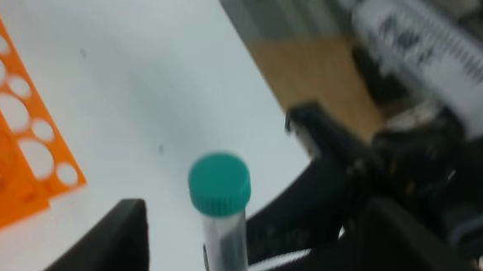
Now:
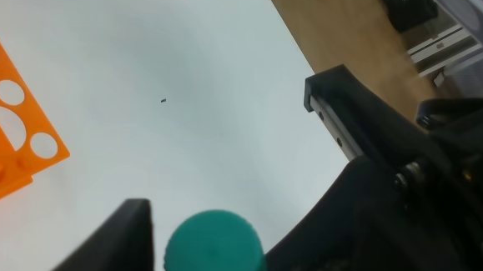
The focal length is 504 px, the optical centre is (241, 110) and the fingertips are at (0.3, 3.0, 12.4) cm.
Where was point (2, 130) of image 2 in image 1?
[29, 163]
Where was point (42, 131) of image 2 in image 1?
[66, 162]
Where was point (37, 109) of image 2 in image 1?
[63, 145]
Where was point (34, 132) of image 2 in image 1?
[60, 163]
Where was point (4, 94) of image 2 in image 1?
[36, 132]
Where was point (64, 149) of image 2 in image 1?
[83, 178]
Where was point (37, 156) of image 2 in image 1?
[62, 182]
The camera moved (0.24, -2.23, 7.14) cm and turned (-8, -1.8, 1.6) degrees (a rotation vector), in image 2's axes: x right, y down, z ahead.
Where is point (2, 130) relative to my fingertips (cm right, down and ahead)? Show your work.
In image 1: (29, 163)
Lens distortion: small
With the camera's turn undone = (29, 163) rotated by (8, 1.8, -1.6) degrees = (49, 98)
Disparity in x = 49 - 2 = 47 px
Pixels from centre = 49 - 241 = -192 px
Depth = (focal length · move right - pixels from centre · move ahead) / disparity = (504 · 0.24 - (-192) · 7.14) / 47 = (120.96 - (-1370.88)) / 47 = 1491.84 / 47 = 31.7 cm
Right of the camera ≈ -14.8 cm
Down from the camera ≈ 1.2 cm
Offset = (right, down, depth) - fingertips = (-14.8, 1.2, 31.7) - (0.3, 3.0, 12.4) = (-15.1, -1.8, 19.3) cm
Between the fingers? no
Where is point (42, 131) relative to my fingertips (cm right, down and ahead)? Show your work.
In image 1: (66, 162)
Lens distortion: small
With the camera's turn undone = (66, 162) rotated by (8, 1.8, -1.6) degrees = (85, 96)
Disparity in x = 85 - 42 = 43 px
Pixels from centre = 85 - 241 = -156 px
Depth = (focal length · move right - pixels from centre · move ahead) / disparity = (504 · 0.24 - (-156) · 7.14) / 43 = (120.96 - (-1113.84)) / 43 = 1234.8 / 43 = 28.7 cm
Right of the camera = (x - centre x) · depth / focal length = (42 - 241) · 28.7 / 504 = -11.3 cm
Down from the camera = (y - centre y) · depth / focal length = (131 - 110) · 28.7 / 504 = 1.2 cm
Offset = (right, down, depth) - fingertips = (-11.3, 1.2, 28.7) - (0.3, 3.0, 12.4) = (-11.6, -1.8, 16.3) cm
Between the fingers? no
